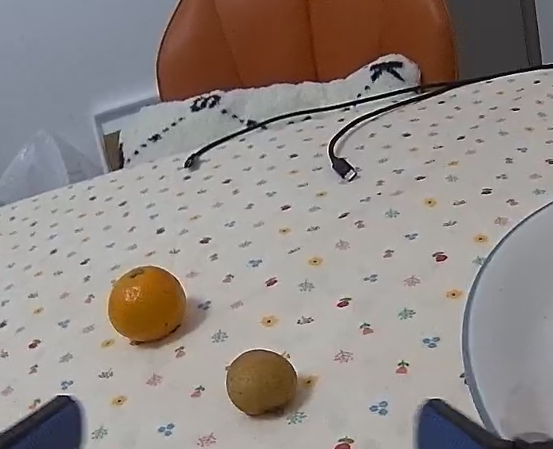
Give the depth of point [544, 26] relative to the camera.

160.6 centimeters

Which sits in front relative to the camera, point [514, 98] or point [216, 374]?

point [216, 374]

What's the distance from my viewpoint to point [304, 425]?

22.5 centimeters

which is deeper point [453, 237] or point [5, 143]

point [5, 143]

